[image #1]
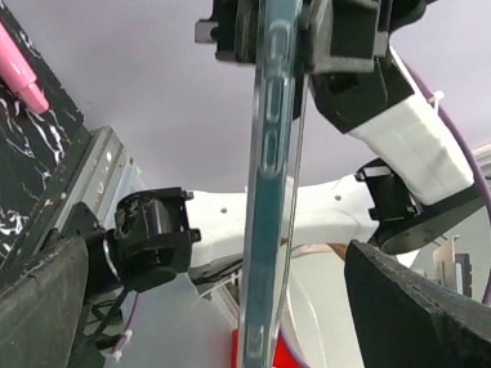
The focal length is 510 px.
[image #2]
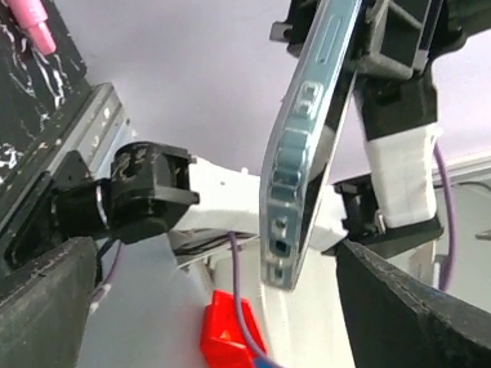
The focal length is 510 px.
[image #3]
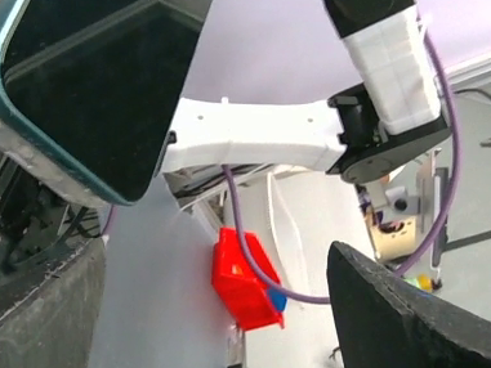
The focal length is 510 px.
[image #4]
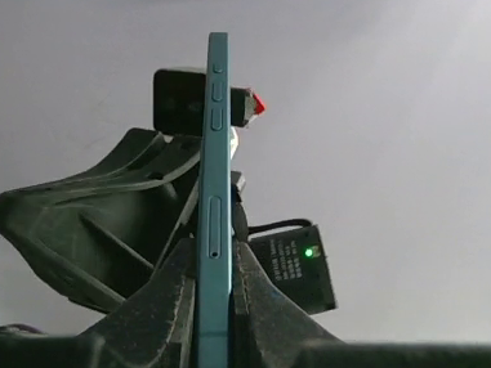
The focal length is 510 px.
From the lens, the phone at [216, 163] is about 13 cm away.
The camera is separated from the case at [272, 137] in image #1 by 14 cm.
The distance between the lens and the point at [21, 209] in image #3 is 47 cm.
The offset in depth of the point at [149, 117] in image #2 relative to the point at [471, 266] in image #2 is -233 cm.
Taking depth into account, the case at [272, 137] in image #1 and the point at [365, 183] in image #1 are 41 cm apart.
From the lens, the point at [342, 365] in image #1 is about 255 cm away.
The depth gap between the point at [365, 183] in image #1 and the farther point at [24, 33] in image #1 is 11 cm.
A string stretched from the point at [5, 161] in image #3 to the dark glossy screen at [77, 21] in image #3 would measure 41 cm.
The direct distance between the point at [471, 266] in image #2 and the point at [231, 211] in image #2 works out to 300 cm.
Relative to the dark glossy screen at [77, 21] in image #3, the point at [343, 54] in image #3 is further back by 66 cm.
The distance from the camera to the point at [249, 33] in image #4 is 69 cm.
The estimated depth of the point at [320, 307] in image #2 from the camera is 285 cm.
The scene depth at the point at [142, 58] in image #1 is 69 cm.
